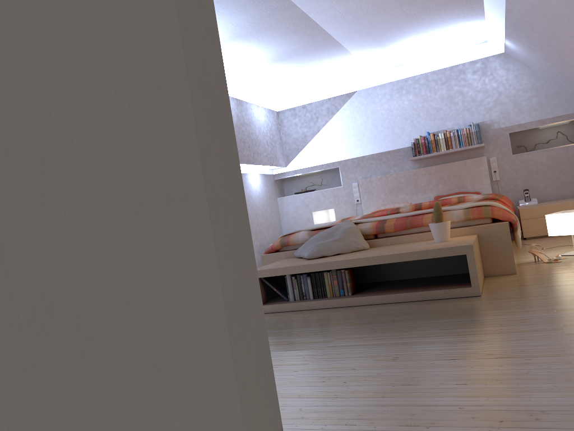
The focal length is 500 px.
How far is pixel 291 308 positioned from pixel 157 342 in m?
2.04

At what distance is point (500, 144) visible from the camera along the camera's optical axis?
6158 millimetres

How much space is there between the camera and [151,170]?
137 centimetres

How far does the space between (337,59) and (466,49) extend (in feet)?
5.66

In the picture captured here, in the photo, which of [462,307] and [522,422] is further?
[462,307]

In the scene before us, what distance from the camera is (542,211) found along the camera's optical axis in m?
5.18

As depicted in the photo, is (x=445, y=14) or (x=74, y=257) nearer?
(x=74, y=257)

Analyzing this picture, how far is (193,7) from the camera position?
1390 mm

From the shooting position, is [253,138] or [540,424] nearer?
[540,424]

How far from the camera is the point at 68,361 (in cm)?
153

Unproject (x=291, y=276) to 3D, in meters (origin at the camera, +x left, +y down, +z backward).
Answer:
(-0.03, 0.42, -3.47)

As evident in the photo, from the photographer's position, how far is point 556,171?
5.93 meters

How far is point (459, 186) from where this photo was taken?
6279mm

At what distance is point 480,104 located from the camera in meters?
6.22

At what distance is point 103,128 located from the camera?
1.42 metres

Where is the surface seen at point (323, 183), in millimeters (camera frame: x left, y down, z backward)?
(-548, -481, -7413)

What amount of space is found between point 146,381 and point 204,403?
7.8 inches

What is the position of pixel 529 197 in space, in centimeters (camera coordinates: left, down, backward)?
(-287, -22, -587)

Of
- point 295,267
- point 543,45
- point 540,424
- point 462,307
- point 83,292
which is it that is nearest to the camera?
point 540,424

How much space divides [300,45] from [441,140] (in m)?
2.25

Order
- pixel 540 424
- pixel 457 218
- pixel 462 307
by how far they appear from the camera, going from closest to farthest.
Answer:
pixel 540 424 → pixel 462 307 → pixel 457 218

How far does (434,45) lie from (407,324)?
175 inches

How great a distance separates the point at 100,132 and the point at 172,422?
84cm
